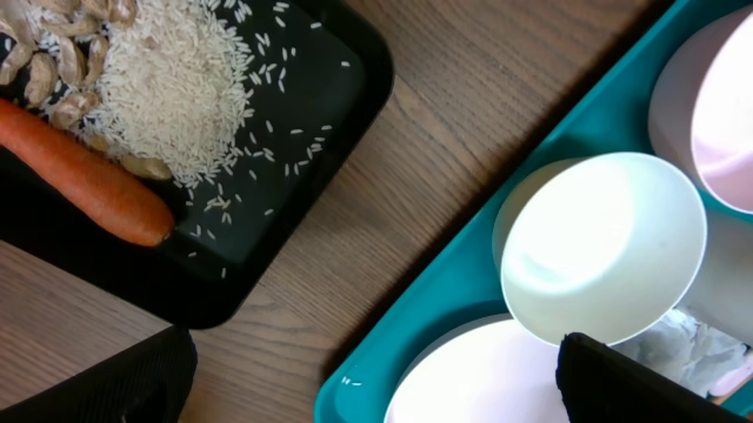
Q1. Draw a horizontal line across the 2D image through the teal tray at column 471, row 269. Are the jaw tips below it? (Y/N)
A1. Y.

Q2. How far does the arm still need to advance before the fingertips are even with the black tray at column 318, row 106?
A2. 15.2 centimetres.

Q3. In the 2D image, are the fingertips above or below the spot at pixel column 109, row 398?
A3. Above.

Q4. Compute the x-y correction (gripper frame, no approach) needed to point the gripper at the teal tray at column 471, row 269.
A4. Right 6.4 centimetres, down 7.8 centimetres.

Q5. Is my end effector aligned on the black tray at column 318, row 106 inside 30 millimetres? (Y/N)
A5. N.

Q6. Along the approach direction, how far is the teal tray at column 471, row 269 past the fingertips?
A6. 14.7 centimetres.

